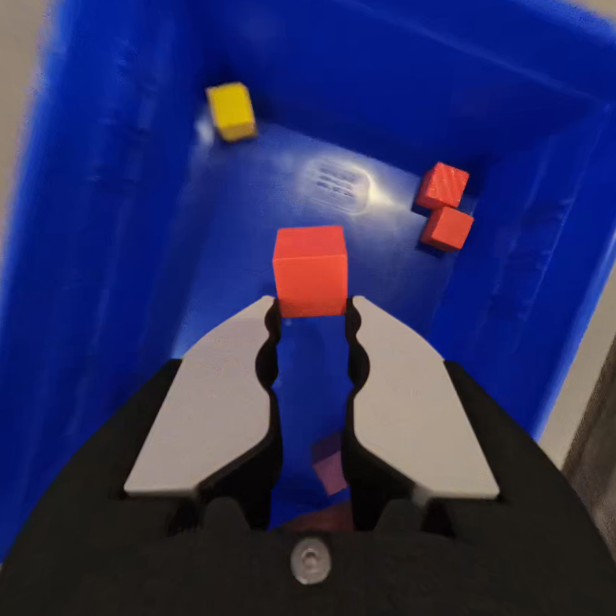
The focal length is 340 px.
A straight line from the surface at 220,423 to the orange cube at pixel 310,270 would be 6.3 cm long.
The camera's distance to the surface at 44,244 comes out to 13.1 cm.
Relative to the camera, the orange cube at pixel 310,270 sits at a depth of 11.9 cm.
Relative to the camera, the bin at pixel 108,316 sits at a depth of 18.1 cm.
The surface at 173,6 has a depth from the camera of 16.0 cm.
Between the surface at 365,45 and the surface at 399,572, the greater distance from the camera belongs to the surface at 365,45.
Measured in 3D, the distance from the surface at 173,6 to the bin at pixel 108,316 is 14.8 cm.
